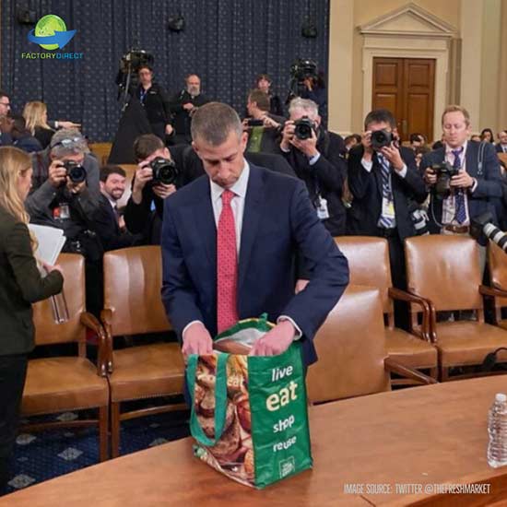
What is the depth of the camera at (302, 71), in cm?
762.1
